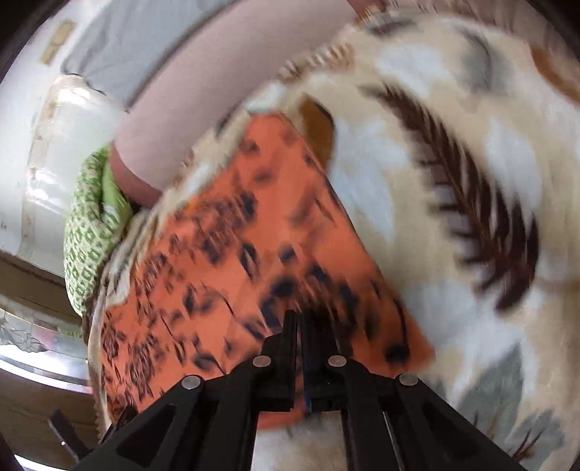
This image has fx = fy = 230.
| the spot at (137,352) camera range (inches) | 8.7 |
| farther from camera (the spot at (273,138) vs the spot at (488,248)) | spot at (273,138) |
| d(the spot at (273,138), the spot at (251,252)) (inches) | 4.1 |
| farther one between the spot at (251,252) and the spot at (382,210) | spot at (251,252) |
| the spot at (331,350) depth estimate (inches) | 3.3 |
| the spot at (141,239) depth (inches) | 16.9 |
